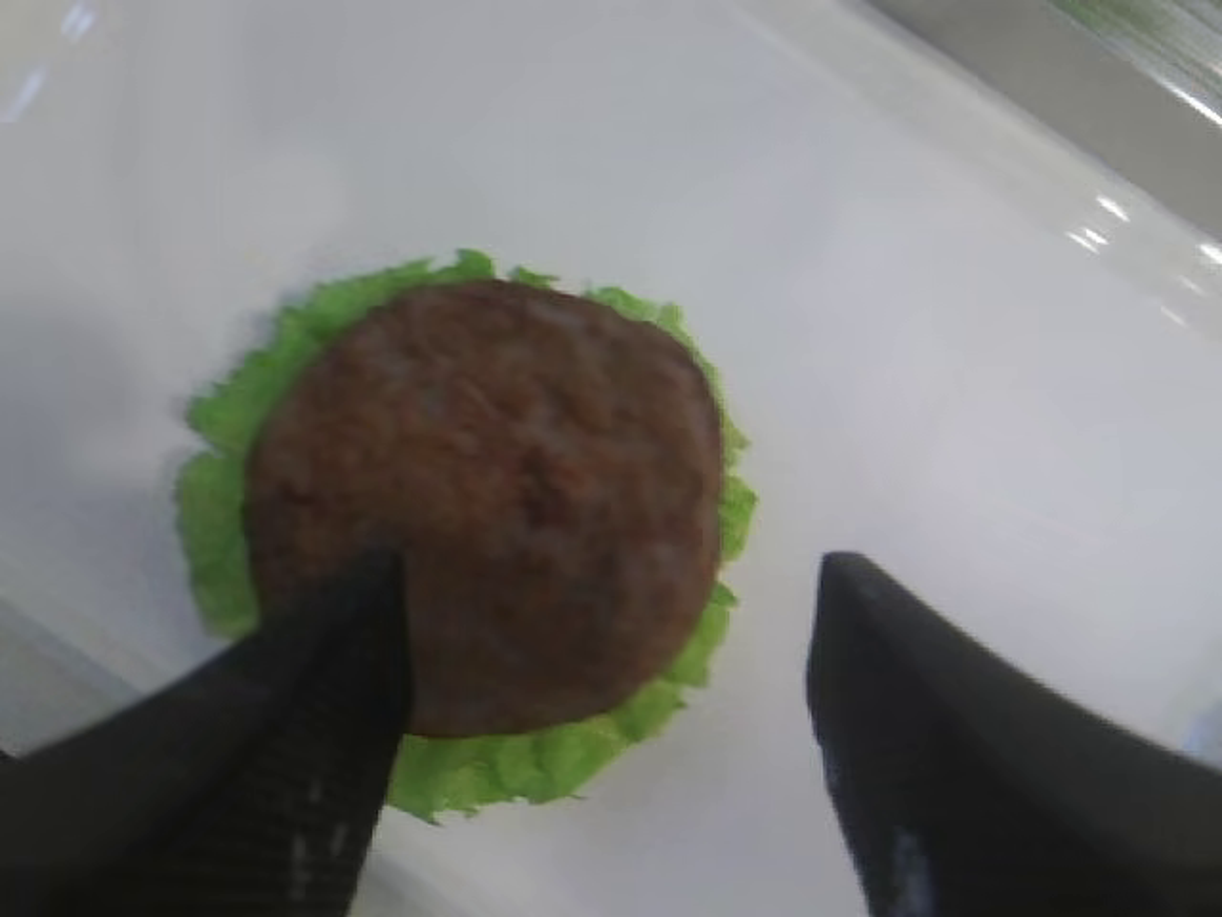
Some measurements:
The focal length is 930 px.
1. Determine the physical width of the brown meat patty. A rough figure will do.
Approximately 90 millimetres.
